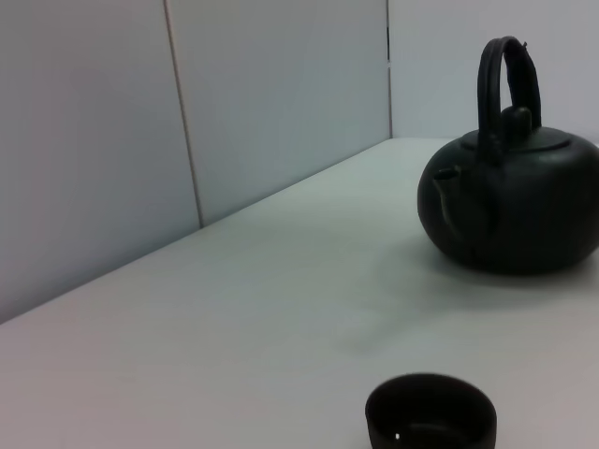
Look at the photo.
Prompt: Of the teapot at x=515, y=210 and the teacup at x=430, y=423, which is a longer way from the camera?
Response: The teapot, it's more distant.

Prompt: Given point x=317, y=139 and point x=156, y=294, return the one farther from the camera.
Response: Point x=317, y=139 is further.

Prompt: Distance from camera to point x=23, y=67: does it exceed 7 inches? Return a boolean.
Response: True

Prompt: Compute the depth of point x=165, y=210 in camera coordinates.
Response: 20.6 inches.

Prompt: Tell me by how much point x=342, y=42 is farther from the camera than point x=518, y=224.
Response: Close to 13.6 inches.

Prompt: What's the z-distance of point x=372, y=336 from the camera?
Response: Approximately 13.4 inches.

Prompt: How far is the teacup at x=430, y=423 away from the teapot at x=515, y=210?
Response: I'd say 6.5 inches.

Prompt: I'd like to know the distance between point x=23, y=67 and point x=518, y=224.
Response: Looks like 13.8 inches.

